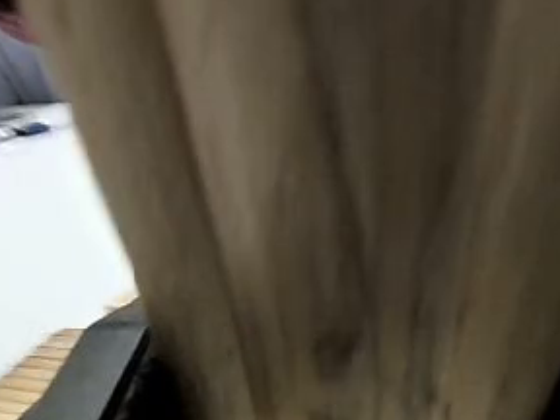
the spot at (481, 372) z distance from camera - 55 millimeters.
farther object (the spot at (142, 354) | the spot at (247, 37)) - The spot at (142, 354).
the spot at (492, 401) camera depth - 57 millimeters.
the spot at (142, 354) ↔ the spot at (247, 37) distance - 41 millimeters.
the spot at (191, 376) distance to camera - 64 millimeters.
